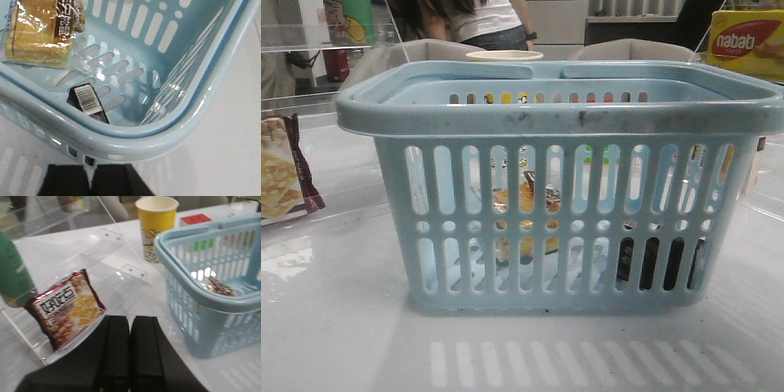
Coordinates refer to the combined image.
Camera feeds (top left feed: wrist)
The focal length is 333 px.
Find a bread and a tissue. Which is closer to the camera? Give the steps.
Bread: pixel (43, 23), depth ≈ 39.3 cm
Tissue: pixel (88, 101), depth ≈ 34.1 cm
Compare the depths: 34.1 < 39.3
Closer to the camera: tissue
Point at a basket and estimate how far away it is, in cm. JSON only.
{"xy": [178, 133], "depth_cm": 19.6}
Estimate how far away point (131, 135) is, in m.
0.193
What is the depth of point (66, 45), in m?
0.389
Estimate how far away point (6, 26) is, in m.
0.398
